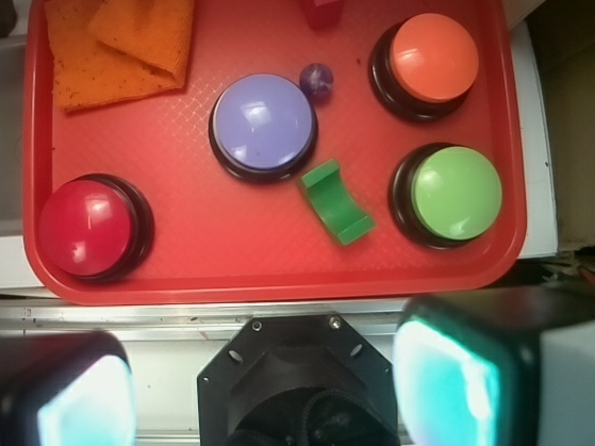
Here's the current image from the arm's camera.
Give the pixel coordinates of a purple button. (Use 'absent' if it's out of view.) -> (263,124)
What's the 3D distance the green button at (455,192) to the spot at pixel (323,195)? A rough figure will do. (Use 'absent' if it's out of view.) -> 10 centimeters
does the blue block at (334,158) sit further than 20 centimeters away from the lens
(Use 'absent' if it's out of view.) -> absent
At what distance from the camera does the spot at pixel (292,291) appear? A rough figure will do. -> 27 centimeters
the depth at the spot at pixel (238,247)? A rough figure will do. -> 28 centimeters
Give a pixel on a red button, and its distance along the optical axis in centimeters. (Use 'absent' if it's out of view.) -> (89,227), 24 centimeters
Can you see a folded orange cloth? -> yep
